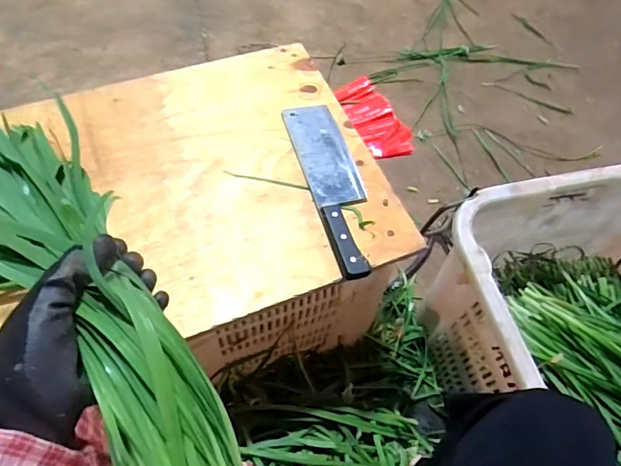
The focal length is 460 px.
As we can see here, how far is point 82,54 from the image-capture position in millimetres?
1297

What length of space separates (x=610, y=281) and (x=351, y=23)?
1003mm

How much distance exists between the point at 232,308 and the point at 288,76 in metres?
0.370

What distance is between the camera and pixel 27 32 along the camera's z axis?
1.300 m

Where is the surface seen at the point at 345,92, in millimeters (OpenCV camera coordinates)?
(53, -216, 706)

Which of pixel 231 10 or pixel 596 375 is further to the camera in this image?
pixel 231 10

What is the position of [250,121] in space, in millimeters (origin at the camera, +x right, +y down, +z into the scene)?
(-84, -155, 639)

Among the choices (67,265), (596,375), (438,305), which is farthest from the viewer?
(438,305)

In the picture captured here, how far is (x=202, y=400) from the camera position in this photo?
0.296 meters

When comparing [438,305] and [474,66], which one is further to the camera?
[474,66]

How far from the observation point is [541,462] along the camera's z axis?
1.321 feet

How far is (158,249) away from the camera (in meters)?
0.533

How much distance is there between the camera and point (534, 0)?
4.953ft

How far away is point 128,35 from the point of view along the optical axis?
1333mm

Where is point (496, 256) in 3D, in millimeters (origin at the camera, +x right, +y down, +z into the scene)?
(341, 42, 843)

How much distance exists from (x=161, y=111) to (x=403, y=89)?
80.3 cm

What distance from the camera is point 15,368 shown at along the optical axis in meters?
0.265

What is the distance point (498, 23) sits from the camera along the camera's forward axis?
146.4cm

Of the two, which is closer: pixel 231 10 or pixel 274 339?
pixel 274 339

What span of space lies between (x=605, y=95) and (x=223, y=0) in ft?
3.863

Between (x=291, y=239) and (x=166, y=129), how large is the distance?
24.7cm

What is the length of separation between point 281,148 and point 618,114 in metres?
1.143

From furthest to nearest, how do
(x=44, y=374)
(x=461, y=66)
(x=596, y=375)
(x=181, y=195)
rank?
(x=461, y=66)
(x=596, y=375)
(x=181, y=195)
(x=44, y=374)
